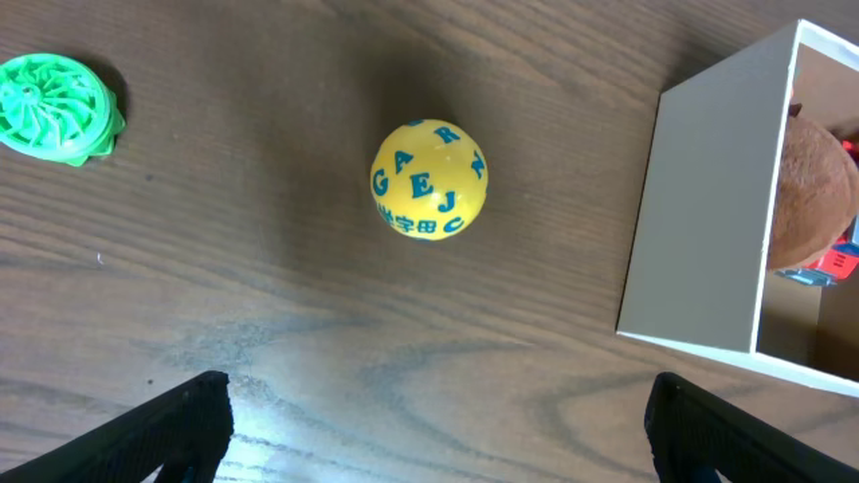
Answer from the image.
Question: Would you need to add to the fuzzy brown plush's x-coordinate to reach the centre's x?
Answer: no

Question: Suppose the fuzzy brown plush stays put and the smooth yellow ball gets nudged toward it. Seen from the camera, does the smooth yellow ball slide right or left?
Answer: right

Question: In the camera image, does the green ridged toy fail to be on the gripper's left?
Answer: no

Question: A vertical line starts at the photo's centre and slides sideways. To reach a side edge without ever crossing the green ridged toy, which way should it slide, left or right?
Answer: right

